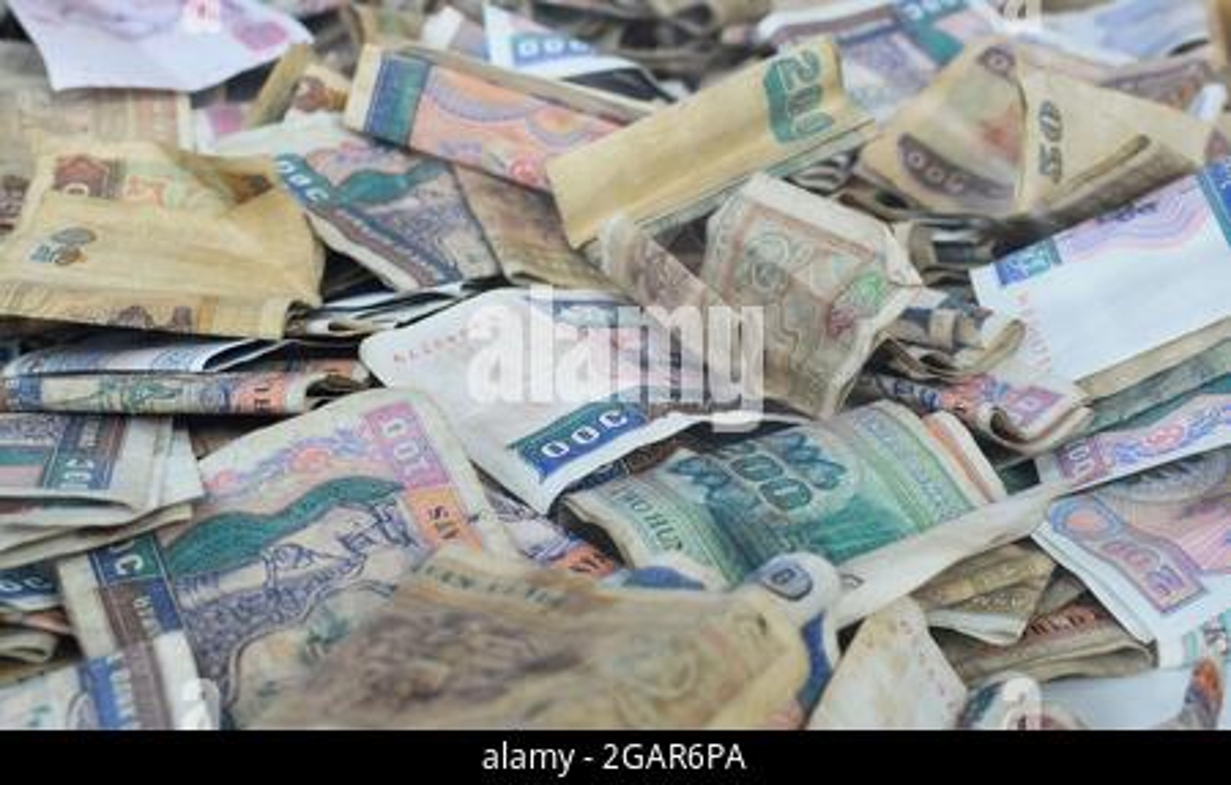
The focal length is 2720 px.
Is the banknote at (553,657) more distant from the camera than 0.28 metres? Yes
How much distance separates the camera from the spot at pixel (1210,209)? (Unit: meters) 0.806 metres
Can you see whether the spot at pixel (1172,482) or the spot at pixel (370,176) is farther from the camera? The spot at pixel (370,176)
depth of the spot at pixel (742,351)
(Unit: meters) 0.772 metres
If you stretched a string from the banknote at (553,657) straight to the spot at pixel (370,176), how long would it be? (Unit: meters) 0.285 metres
